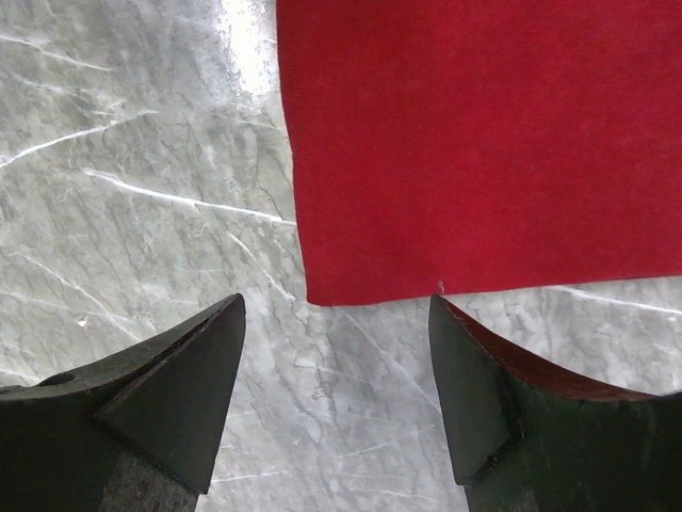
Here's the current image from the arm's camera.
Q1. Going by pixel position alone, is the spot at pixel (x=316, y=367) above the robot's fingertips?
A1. No.

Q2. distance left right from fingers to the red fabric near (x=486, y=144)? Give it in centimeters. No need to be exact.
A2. From here, 6 cm right.

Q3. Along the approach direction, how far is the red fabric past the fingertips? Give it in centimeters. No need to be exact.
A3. Something like 7 cm.

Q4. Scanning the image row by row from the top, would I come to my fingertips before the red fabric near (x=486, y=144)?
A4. No.

